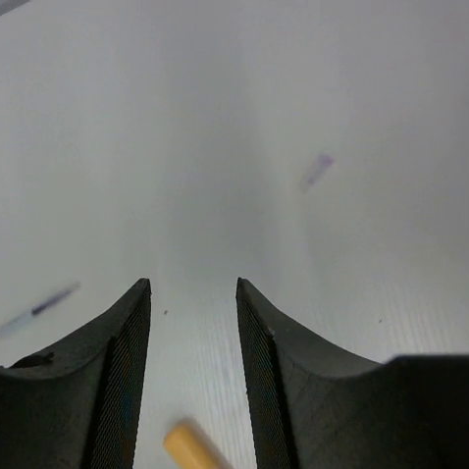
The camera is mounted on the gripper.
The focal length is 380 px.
How far am I from the yellow-orange cap, measured at the fingertips?
=> about 208 mm
